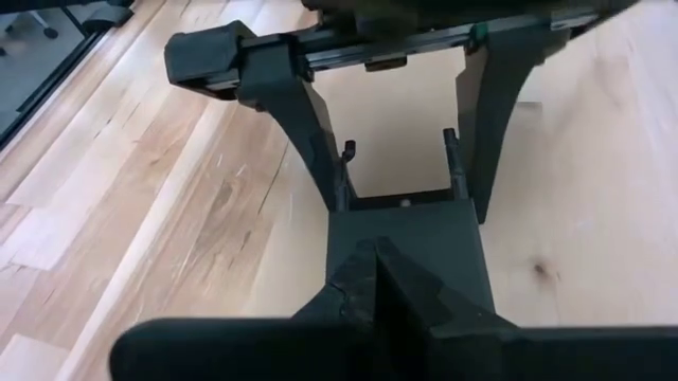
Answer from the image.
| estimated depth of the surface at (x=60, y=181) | 0.213 metres |
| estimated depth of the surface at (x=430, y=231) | 0.114 metres |
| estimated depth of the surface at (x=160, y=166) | 0.206 metres |
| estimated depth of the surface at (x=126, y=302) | 0.161 metres |
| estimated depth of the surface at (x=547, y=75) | 0.185 metres |
